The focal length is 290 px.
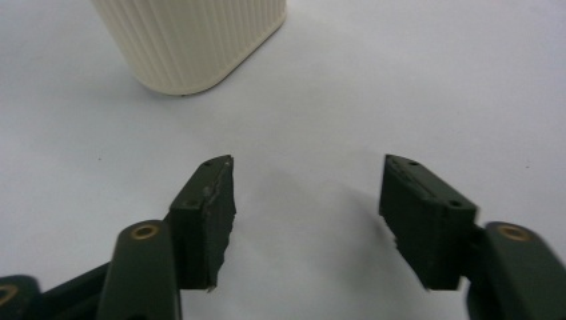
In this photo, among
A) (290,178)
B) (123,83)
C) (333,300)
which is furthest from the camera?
(123,83)

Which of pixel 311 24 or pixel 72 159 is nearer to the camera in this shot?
pixel 72 159

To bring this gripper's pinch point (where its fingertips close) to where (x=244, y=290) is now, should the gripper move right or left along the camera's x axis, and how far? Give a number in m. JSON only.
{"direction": "left", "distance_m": 0.022}

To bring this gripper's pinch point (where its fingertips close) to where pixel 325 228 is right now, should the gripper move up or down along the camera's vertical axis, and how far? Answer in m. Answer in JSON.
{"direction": "down", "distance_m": 0.020}

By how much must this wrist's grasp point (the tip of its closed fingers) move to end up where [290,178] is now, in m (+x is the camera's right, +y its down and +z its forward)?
(-0.006, 0.001, 0.011)

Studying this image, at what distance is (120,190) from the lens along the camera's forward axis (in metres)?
0.12

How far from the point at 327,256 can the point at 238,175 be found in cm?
4.9

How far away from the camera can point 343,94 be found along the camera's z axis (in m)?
0.14

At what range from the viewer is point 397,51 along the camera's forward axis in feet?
0.52

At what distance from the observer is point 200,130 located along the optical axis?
0.442 ft

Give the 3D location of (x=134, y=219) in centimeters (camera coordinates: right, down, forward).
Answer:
(-5.9, 2.4, 11.4)

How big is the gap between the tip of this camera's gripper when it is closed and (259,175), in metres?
0.02

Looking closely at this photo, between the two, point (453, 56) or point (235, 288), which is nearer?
point (235, 288)

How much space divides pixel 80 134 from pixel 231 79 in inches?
2.96

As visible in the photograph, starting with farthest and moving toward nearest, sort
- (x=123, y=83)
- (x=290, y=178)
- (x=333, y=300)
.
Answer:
(x=123, y=83)
(x=290, y=178)
(x=333, y=300)

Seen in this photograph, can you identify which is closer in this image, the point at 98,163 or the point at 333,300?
the point at 333,300

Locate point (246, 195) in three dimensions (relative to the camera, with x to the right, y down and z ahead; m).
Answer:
(-0.015, 0.015, 0.119)

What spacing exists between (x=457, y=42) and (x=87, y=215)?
203 mm

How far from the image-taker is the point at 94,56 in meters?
0.16

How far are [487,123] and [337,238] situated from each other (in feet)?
0.31

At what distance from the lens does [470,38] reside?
0.16m

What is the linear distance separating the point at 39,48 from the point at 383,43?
19.2 centimetres

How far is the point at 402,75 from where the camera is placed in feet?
0.49

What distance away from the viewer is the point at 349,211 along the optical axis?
116 millimetres

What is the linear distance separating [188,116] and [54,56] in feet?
0.30

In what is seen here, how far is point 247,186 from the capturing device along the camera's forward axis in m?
0.12

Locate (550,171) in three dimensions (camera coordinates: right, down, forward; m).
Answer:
(0.117, 0.005, 0.125)
